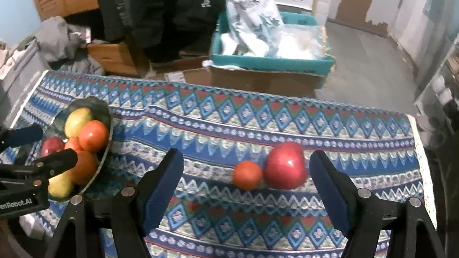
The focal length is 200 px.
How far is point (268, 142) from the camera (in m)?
0.34
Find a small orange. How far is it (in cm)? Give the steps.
Location: (247, 175)
Opposite edges: (232, 175), (263, 175)
Span in the image = 263 - 232 = 31 px
True span ≈ 4.5 cm
Distance from the camera = focal length · true span / span in the image = 200 · 4.5 / 31 = 29.0 cm
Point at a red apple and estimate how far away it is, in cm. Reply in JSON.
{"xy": [285, 166], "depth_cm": 25.1}
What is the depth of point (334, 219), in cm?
7.1
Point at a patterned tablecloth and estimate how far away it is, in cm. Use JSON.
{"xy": [241, 217], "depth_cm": 25.7}
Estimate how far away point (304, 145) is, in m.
0.34
